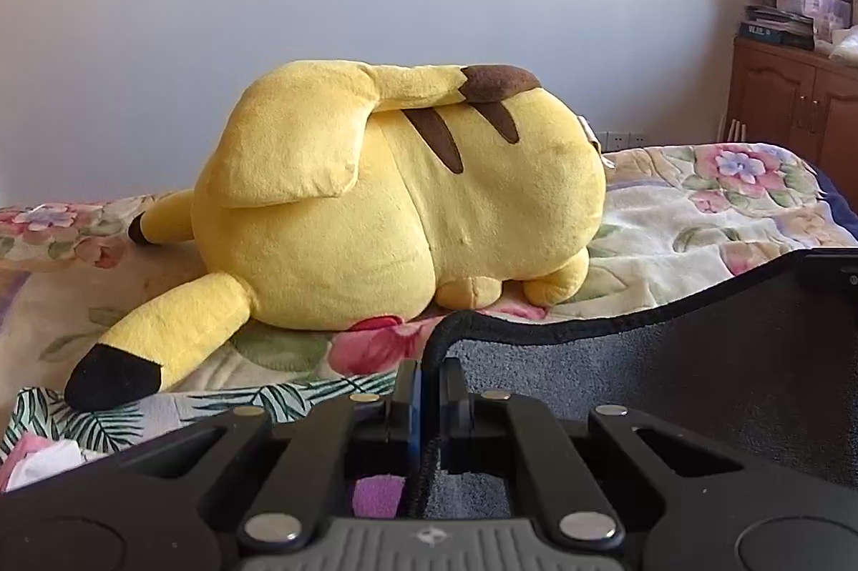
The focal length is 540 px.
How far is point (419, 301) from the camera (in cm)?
45.4
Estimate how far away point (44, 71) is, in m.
1.118
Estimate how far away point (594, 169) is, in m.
0.468
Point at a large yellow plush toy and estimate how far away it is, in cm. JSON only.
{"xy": [351, 194], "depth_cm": 40.8}
